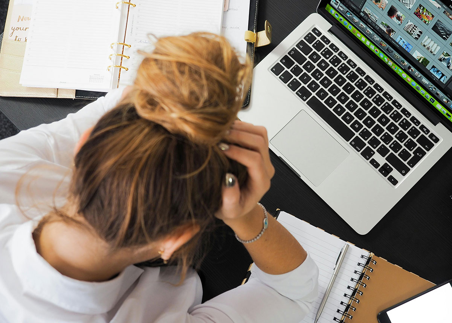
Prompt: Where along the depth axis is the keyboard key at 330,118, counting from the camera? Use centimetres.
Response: Approximately 68.8 centimetres.

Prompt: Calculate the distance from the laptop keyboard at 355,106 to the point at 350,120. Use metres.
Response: ~0.024 metres

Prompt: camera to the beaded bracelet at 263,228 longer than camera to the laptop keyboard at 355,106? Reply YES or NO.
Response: NO

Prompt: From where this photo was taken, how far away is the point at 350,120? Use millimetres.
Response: The camera is 686 millimetres from the point at 350,120.

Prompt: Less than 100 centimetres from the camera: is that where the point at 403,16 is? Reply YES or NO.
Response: YES

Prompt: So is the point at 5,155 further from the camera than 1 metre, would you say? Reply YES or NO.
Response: NO

